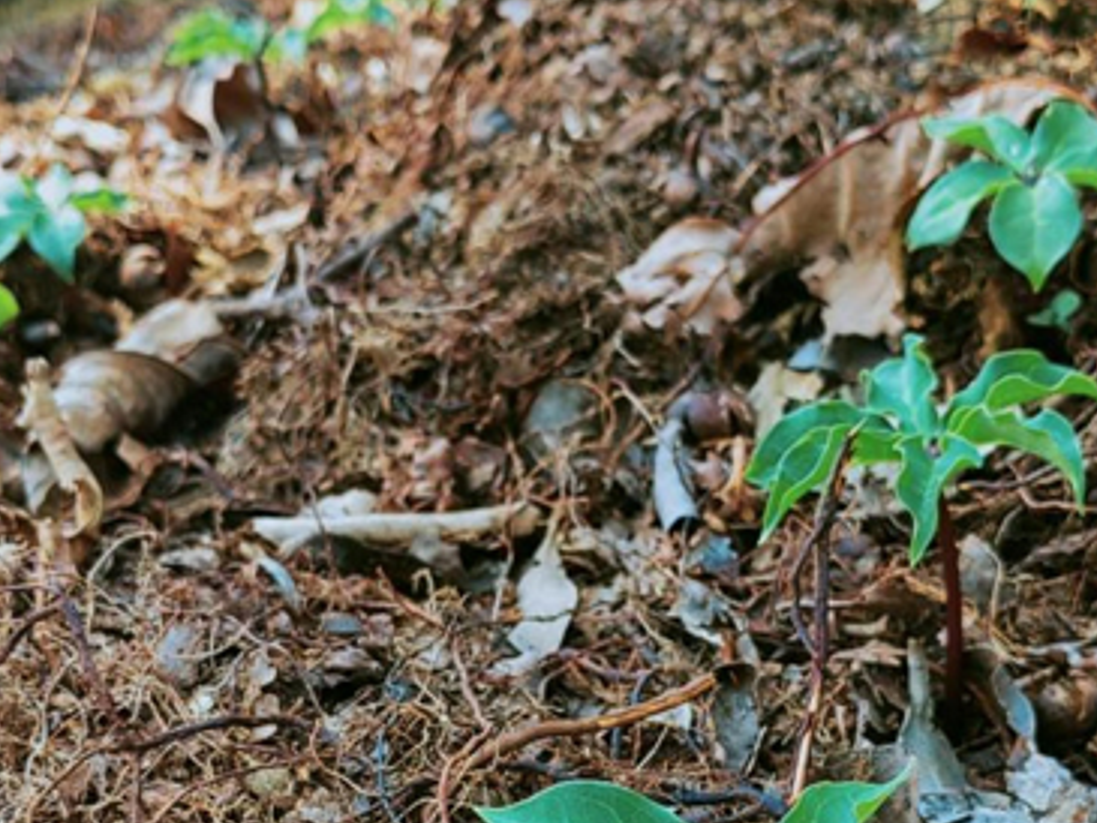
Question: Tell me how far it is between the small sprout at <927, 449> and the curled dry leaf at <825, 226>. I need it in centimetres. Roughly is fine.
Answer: I get 11 centimetres.

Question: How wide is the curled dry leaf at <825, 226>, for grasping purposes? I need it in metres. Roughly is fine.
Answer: Close to 0.04 metres.

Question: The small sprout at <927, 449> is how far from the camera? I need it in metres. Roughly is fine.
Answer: 0.33 metres or so.

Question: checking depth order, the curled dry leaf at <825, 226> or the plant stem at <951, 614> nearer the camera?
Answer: That would be the plant stem.

